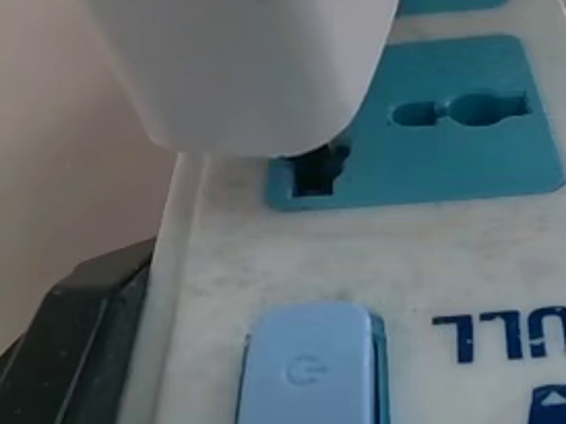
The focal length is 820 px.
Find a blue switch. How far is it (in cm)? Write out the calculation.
Location: (315, 416)
Edge pixels: (238, 407), (385, 407)
Size in the image = 385 - 238 = 147 px
True size ≈ 1.2 cm
Depth = focal length * true size / size in the image = 820 * 1.2 / 147 = 6.7 cm
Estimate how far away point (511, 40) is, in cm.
10.4
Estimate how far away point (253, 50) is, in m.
0.066
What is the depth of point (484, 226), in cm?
8.0
